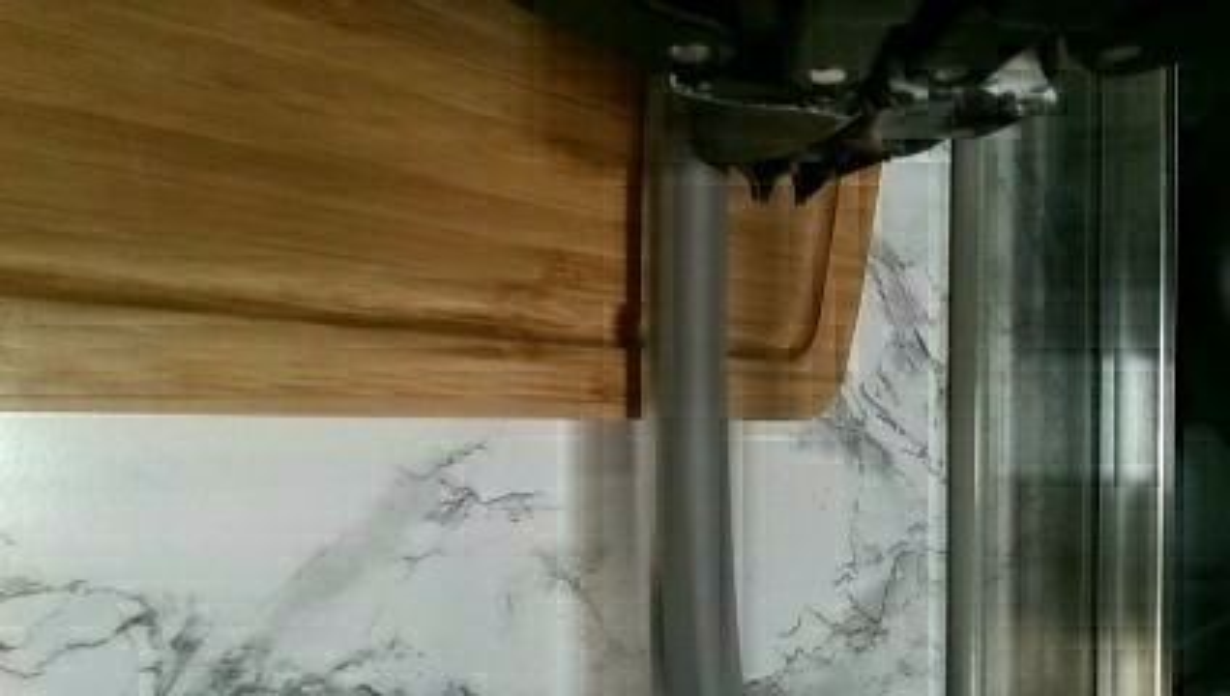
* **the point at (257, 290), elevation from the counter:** 0.7 inches
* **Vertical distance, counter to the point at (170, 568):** 0.0 inches
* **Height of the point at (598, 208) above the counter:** 0.7 inches
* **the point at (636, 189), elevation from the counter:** 0.7 inches
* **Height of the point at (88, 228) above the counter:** 0.7 inches
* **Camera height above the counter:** 6.3 inches
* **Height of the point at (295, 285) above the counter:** 0.7 inches
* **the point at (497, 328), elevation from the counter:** 0.7 inches
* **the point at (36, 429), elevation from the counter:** 0.0 inches
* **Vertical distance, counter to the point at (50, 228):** 0.7 inches
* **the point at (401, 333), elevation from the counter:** 0.7 inches
